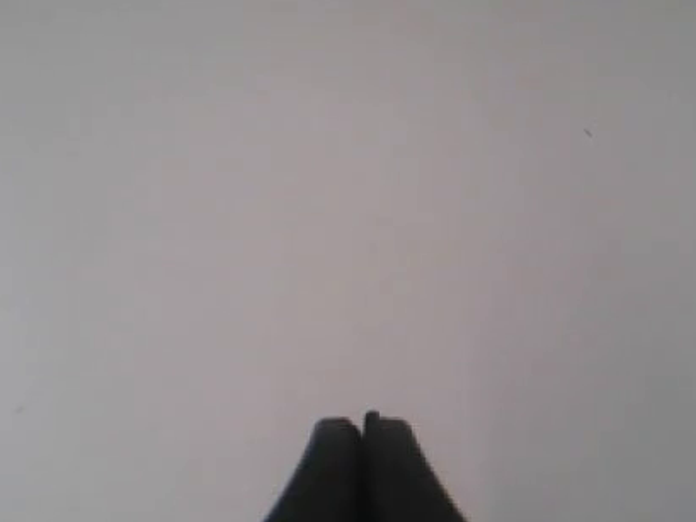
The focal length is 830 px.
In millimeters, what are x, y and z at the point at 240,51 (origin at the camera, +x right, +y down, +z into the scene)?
(-58, -113, 451)

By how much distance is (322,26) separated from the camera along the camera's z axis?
1.560ft

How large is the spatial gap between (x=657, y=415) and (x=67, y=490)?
0.19m

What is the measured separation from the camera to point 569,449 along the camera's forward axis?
266mm

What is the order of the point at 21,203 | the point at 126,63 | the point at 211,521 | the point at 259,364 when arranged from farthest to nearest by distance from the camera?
the point at 126,63 → the point at 21,203 → the point at 259,364 → the point at 211,521

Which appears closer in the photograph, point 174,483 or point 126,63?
point 174,483

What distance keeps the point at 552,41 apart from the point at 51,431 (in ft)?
1.11

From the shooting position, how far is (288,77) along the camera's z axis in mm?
434

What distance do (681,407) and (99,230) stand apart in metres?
0.23

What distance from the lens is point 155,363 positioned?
28.8cm

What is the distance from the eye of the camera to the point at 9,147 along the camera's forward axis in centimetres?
38.1

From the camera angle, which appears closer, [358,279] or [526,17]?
[358,279]

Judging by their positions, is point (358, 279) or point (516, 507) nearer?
point (516, 507)

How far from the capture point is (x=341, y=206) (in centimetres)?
35.6

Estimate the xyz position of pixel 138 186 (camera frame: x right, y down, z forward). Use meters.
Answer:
(-0.091, -0.032, 0.363)

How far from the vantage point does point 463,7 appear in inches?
19.53

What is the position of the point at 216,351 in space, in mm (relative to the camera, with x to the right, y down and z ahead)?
(-46, 32, 293)

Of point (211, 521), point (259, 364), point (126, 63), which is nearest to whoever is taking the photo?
point (211, 521)

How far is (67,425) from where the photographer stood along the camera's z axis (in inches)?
10.55

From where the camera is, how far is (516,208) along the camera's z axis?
35.9 centimetres

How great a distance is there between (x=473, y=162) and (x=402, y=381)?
13.6 cm

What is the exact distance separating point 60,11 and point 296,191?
0.21m

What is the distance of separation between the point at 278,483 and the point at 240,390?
39 mm
